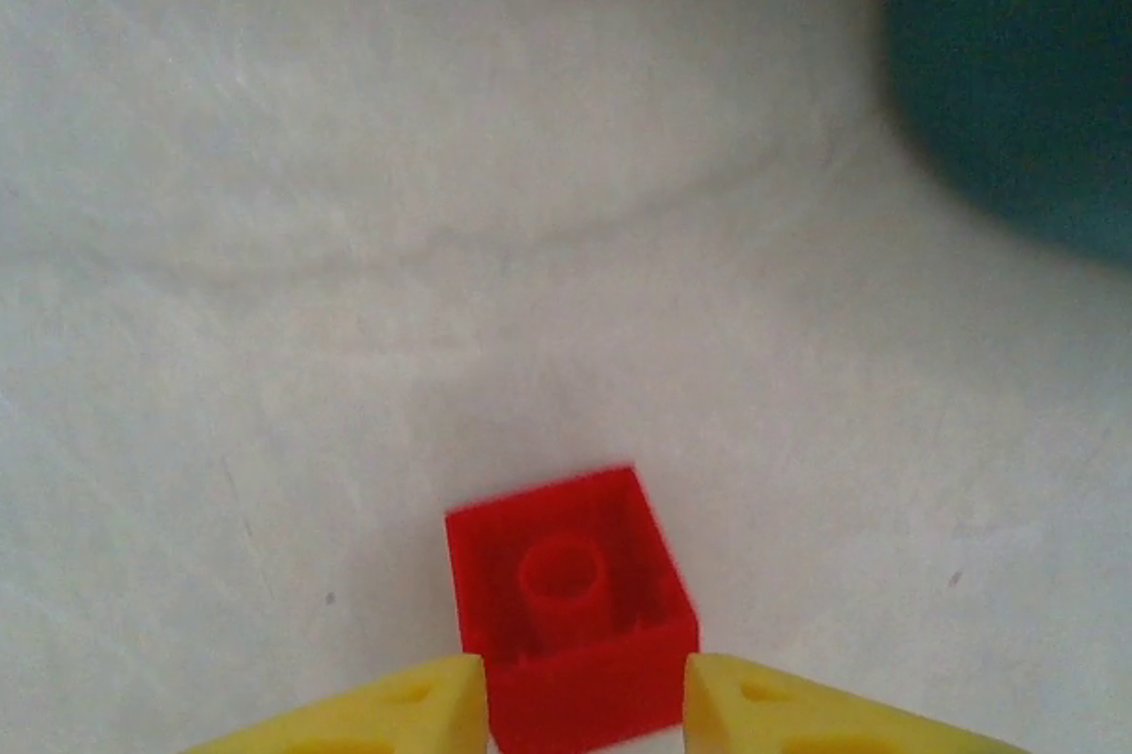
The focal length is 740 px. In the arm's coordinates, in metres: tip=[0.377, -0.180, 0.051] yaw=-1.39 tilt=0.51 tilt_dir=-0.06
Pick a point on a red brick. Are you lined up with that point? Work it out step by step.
Red brick: pixel (568, 600)
Going straight down, the gripper lands at: (575, 668)
Gap right in the image ≈ 0.000 m
Gap up in the image ≈ 0.009 m
Image right, in the arm's axes = (cos(yaw), sin(yaw)) = (cos(-1.39), sin(-1.39)) = (0.180, -0.984)
Image up, in the arm's axes = (-sin(yaw), cos(yaw)) = (0.984, 0.180)
Move = gap right × image right + gap up × image up = 0.000 × (0.180, -0.984) + 0.009 × (0.984, 0.180) = (0.009, 0.002) m
New position = tip + move = (0.377, -0.180) + (0.009, 0.002) = (0.386, -0.178) m
Length of the move = √(0.009² + 0.002²) = 0.009 m
Lined up (within 0.02 m)? 0.009 < 0.02, so yes
